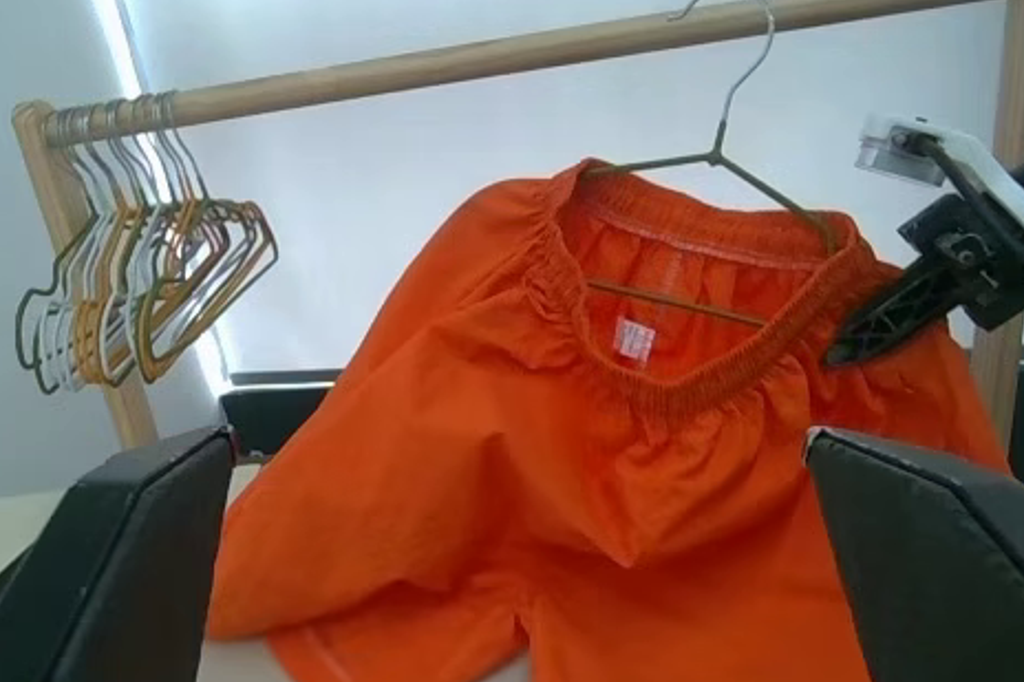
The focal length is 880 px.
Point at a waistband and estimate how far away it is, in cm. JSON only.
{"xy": [775, 235], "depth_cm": 48.0}
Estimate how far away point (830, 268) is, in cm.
44.4
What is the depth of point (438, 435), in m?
0.465
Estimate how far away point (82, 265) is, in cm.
72.9
